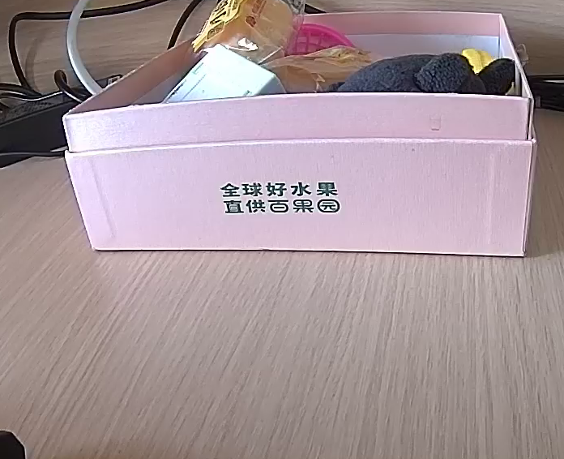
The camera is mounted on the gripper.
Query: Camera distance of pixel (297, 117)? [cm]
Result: 22.7cm
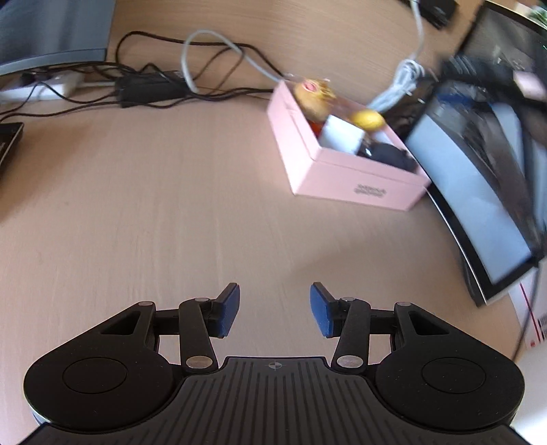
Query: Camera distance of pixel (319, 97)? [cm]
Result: 31.2cm
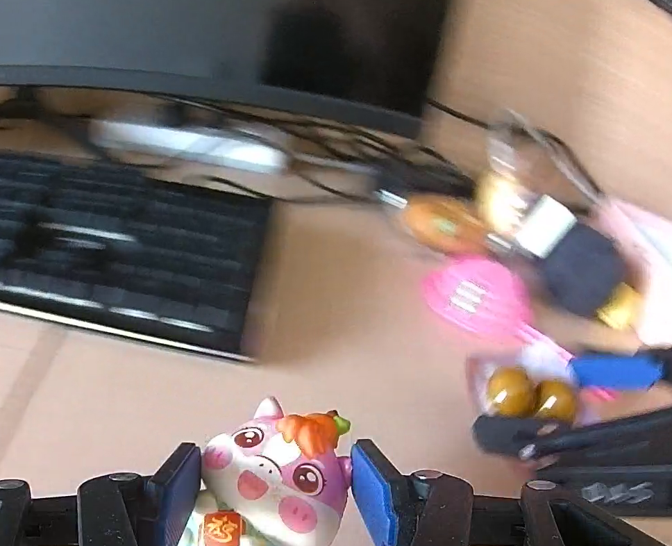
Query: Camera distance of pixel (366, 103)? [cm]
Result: 38.7cm
